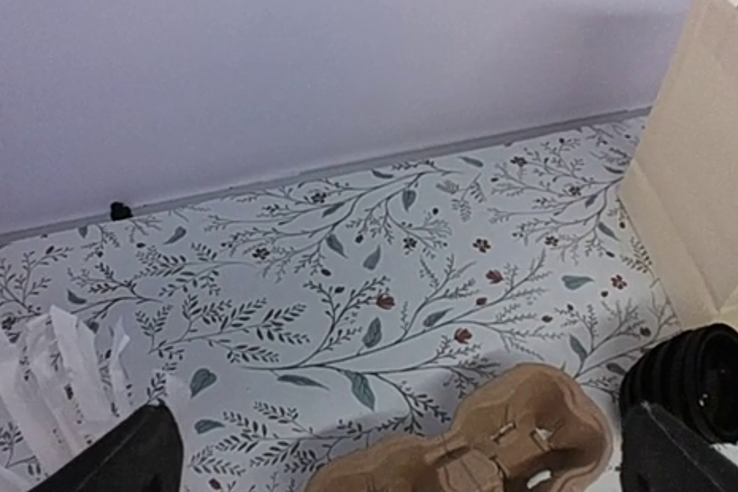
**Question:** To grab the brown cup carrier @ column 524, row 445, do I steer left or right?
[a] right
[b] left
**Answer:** a

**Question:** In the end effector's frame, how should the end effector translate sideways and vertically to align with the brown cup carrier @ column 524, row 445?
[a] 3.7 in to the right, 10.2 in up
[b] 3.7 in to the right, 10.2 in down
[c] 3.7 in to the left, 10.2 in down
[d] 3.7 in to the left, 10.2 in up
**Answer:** b

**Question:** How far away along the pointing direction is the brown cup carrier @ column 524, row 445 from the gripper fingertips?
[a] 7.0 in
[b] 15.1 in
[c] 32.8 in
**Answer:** a

